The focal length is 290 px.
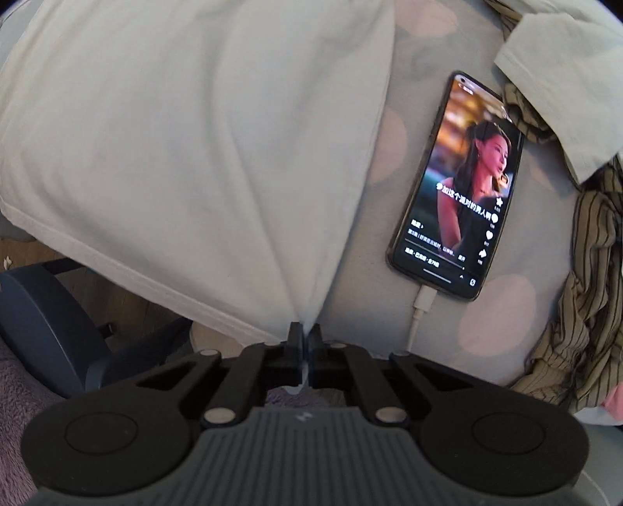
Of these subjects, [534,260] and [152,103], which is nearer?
[152,103]

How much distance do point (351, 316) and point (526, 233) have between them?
0.515ft

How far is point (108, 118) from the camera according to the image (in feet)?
0.52

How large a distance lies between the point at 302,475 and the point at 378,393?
3.1cm

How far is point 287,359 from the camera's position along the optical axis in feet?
0.30

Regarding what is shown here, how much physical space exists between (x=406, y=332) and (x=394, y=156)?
122mm

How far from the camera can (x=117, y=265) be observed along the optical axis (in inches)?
6.19

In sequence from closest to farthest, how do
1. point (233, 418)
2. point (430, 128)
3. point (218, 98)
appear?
1. point (233, 418)
2. point (218, 98)
3. point (430, 128)

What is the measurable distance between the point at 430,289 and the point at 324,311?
0.244 ft

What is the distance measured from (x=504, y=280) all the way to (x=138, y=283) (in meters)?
0.26

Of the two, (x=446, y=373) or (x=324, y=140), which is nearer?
(x=446, y=373)

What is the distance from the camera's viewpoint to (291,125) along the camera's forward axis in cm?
15.6

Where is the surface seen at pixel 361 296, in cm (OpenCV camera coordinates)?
(3.6, 2.2, 19.1)

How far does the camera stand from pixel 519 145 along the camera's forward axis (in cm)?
16.9

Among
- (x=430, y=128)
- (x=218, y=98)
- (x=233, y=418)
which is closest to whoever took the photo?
(x=233, y=418)

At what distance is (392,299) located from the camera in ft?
0.63

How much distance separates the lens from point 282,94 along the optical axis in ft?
0.50

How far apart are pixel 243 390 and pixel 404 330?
15.4 centimetres

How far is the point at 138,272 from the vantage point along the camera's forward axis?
162mm

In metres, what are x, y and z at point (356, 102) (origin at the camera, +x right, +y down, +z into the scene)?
(0.029, -0.096, 0.154)

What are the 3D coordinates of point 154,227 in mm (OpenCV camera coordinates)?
(-95, -22, 162)

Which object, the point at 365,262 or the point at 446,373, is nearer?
the point at 446,373

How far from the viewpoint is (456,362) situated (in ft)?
0.65
